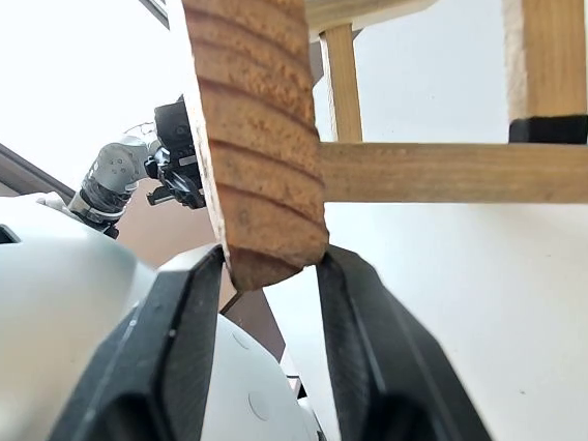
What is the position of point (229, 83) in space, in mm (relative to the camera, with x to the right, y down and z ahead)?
(-17, -35, 82)

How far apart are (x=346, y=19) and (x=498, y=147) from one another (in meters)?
0.135

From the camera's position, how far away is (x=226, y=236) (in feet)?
0.276

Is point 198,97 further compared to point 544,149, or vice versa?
point 544,149

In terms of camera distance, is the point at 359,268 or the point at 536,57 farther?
the point at 536,57

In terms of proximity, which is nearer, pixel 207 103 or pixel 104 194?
pixel 207 103

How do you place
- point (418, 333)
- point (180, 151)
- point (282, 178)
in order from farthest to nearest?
point (180, 151) → point (282, 178) → point (418, 333)

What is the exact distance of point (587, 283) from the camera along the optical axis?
20.4 centimetres

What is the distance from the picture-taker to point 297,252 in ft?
0.289

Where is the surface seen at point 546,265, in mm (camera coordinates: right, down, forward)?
(176, 32, 227)

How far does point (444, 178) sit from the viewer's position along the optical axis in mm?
107

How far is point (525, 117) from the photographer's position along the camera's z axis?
10.9 cm

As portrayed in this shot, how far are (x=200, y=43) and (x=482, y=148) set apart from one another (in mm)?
91

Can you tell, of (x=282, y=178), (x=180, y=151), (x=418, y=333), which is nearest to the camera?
(x=418, y=333)

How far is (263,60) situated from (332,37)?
0.446ft

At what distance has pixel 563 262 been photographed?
0.722 ft

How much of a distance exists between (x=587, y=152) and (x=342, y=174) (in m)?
0.080

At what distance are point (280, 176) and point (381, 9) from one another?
0.541 ft

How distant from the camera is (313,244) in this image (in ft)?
0.293

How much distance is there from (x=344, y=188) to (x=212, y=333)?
0.059m

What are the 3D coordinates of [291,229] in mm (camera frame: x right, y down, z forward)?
(-1, 2, 87)

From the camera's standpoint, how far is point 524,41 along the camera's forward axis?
0.103 m

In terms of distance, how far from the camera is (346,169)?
101mm
